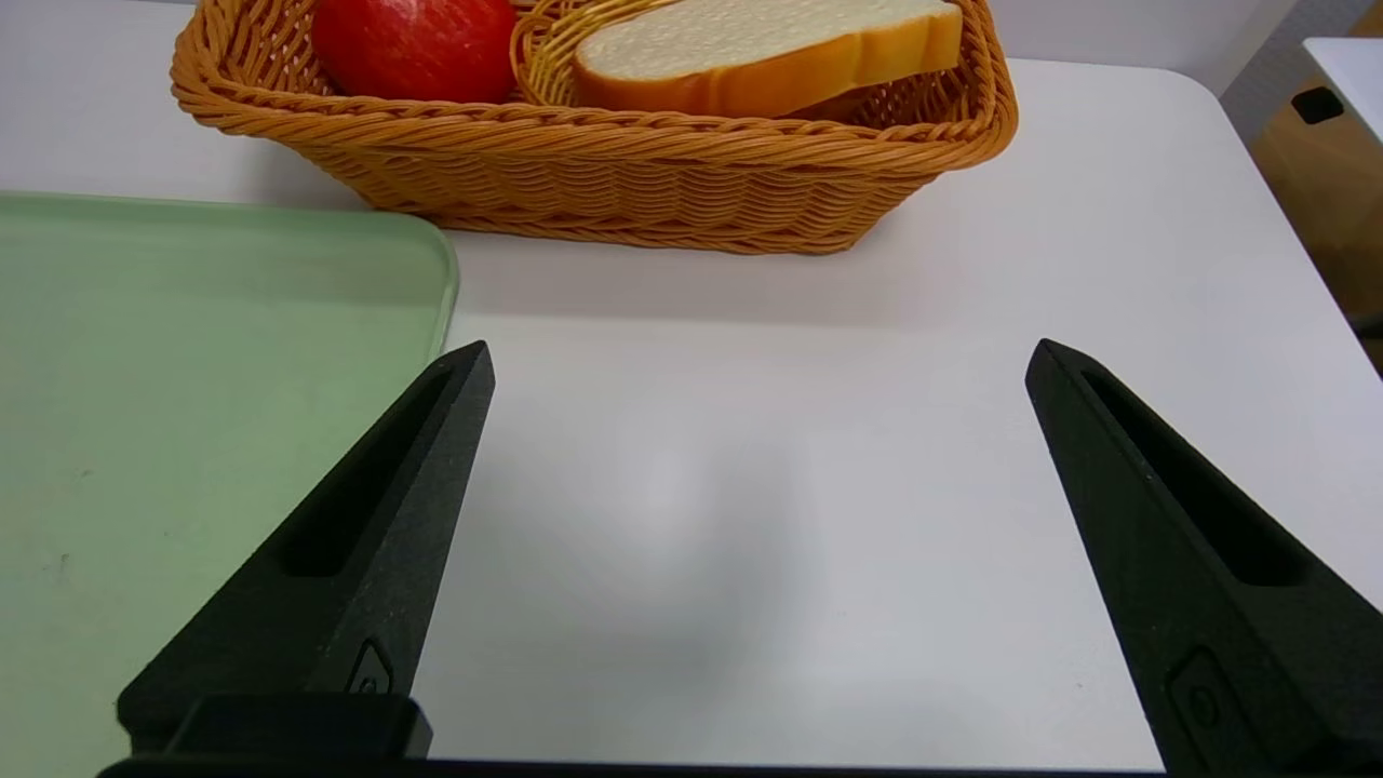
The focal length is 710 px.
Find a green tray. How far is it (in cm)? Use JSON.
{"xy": [163, 378], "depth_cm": 26.9}
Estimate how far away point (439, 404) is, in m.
0.104
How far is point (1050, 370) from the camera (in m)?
0.117
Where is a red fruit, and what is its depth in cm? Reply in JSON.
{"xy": [415, 42], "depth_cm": 26.4}
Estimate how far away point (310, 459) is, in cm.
25.5
